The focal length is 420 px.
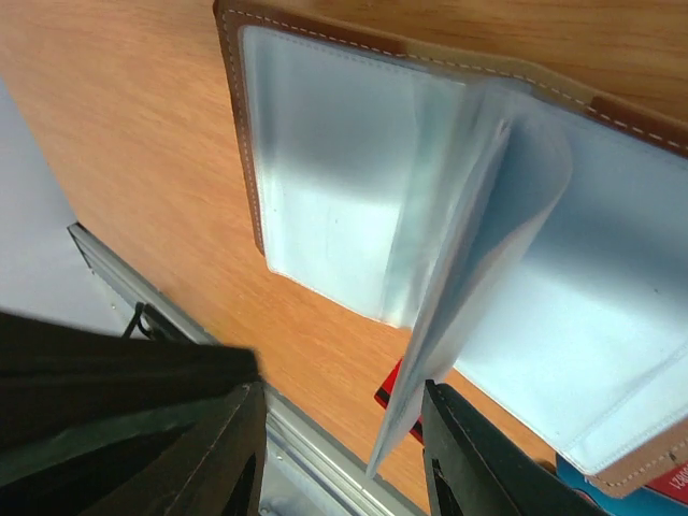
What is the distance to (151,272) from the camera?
1.375 ft

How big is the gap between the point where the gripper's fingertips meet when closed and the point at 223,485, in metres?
0.033

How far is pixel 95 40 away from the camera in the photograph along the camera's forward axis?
23.1 cm

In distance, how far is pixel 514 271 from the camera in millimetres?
108

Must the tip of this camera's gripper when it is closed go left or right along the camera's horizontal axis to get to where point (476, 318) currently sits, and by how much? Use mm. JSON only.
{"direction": "right", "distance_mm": 39}

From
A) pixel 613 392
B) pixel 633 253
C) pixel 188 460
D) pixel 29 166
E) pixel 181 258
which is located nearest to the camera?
pixel 188 460

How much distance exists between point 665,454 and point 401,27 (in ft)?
0.425

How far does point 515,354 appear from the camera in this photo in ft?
0.397

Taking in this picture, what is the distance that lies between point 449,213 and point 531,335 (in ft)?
0.132

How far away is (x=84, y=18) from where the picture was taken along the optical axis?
0.227m

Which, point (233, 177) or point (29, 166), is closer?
point (233, 177)

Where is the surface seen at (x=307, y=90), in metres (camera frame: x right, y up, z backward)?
(-0.009, 0.044, -0.112)

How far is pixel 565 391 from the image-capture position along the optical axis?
11.5 cm

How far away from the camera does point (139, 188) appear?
0.309m

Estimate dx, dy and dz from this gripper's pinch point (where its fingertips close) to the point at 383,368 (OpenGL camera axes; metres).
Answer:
(0.020, -0.020, -0.107)

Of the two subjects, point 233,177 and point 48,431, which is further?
point 233,177

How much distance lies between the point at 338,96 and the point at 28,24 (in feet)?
0.996

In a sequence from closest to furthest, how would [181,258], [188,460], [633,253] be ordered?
1. [188,460]
2. [633,253]
3. [181,258]

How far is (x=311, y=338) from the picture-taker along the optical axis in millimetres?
240

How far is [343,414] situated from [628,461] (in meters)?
0.174

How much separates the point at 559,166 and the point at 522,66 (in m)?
0.023

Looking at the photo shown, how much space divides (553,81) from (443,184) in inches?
1.30

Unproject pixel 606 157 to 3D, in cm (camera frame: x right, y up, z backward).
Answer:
(5.2, 1.9, -8.1)

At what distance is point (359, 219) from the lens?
5.12 inches

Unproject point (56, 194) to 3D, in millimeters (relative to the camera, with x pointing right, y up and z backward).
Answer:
(-388, 83, -572)

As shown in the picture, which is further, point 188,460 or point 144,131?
point 144,131

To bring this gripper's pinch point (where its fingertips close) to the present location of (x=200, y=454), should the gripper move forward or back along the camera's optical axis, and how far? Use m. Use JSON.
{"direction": "back", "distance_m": 0.032}
